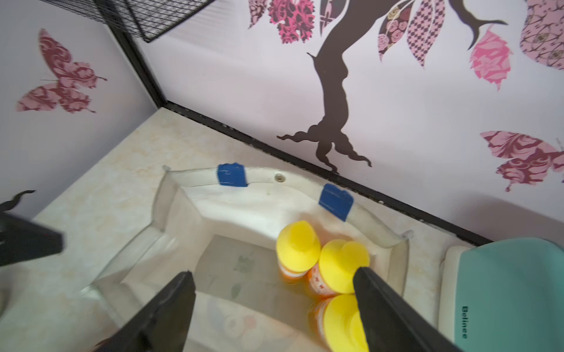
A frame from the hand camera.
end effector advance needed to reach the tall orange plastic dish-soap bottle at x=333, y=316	5.5 cm
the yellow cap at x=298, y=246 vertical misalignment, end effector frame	7.2 cm down
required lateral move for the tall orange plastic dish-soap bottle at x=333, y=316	right
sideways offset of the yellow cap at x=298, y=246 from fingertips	2.4 cm to the right
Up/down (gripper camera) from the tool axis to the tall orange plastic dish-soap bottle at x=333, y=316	down
